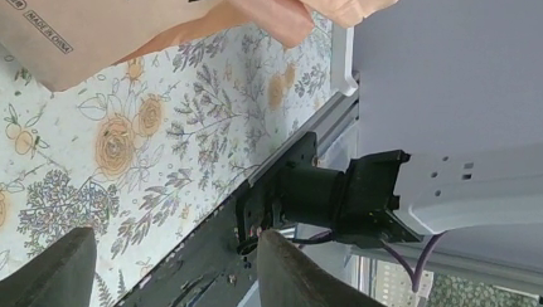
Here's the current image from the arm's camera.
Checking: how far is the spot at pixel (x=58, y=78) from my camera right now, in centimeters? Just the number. 24.7
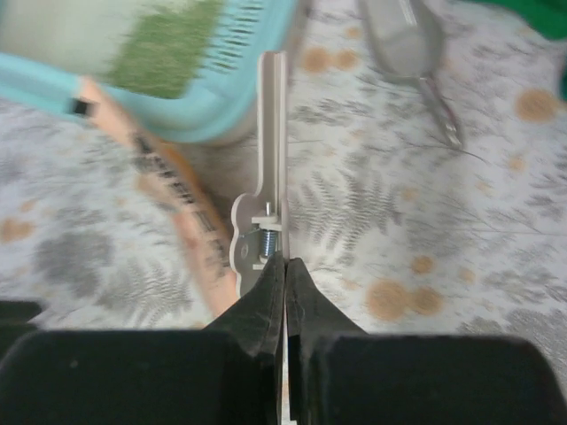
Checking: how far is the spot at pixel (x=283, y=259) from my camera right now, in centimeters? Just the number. 13.7
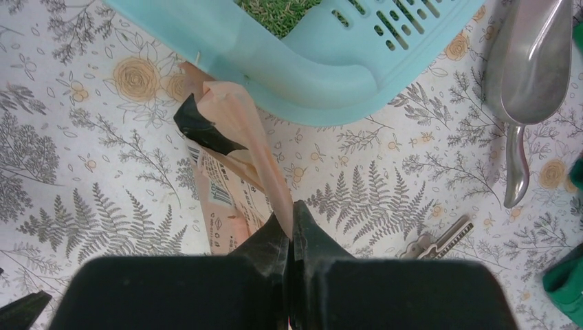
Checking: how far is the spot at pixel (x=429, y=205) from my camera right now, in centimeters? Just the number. 35.9
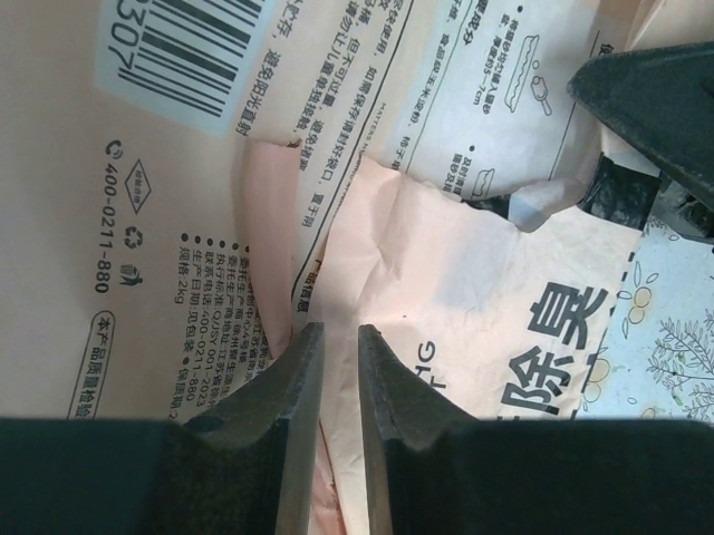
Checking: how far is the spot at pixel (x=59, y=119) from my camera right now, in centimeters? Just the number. 12.0
